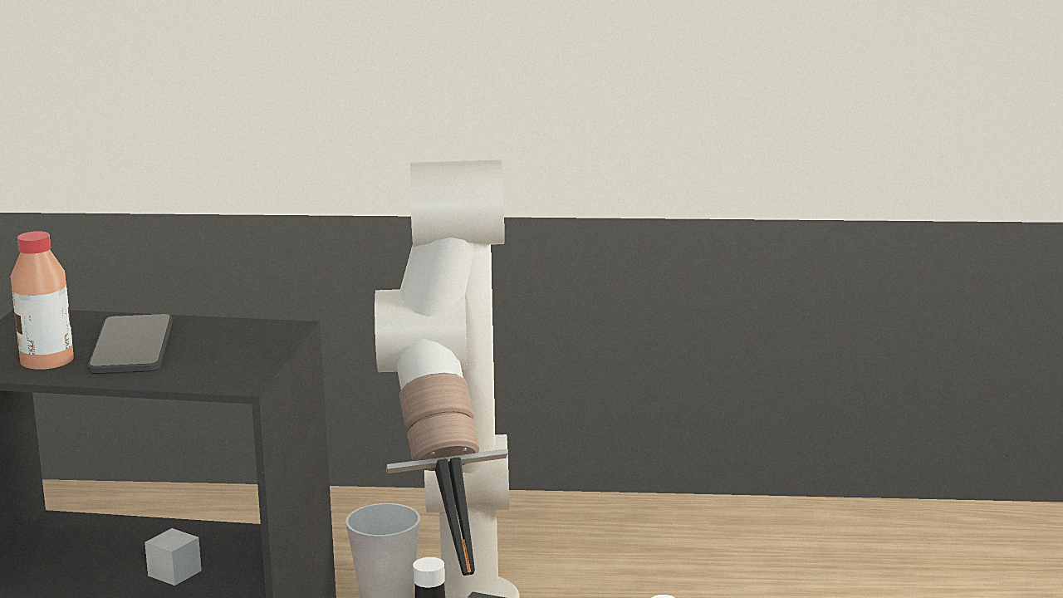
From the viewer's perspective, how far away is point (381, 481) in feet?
15.27

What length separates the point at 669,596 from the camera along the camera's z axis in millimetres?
2145

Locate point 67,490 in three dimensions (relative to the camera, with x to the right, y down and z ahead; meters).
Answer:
(-0.654, 0.270, 2.763)

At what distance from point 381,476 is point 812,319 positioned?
155.0 centimetres

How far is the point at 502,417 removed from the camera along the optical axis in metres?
5.00

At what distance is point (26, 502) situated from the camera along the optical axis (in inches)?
82.50

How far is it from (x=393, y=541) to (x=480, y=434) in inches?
8.22

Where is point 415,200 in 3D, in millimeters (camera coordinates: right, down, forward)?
(-122, -104, 2062)

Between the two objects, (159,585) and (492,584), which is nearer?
(159,585)

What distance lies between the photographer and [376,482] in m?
4.64

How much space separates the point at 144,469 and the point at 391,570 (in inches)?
97.57

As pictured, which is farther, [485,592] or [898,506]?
[898,506]

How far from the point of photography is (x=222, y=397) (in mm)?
1828

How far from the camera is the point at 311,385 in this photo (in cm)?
198.7

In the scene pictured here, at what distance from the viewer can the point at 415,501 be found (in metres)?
2.71

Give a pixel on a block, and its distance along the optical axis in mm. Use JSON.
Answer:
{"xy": [173, 556], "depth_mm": 1963}

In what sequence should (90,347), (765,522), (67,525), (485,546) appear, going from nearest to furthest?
1. (90,347)
2. (67,525)
3. (485,546)
4. (765,522)

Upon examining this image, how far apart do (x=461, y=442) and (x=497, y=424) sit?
290.1cm

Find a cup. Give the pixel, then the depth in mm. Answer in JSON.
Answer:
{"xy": [384, 549], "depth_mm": 2371}
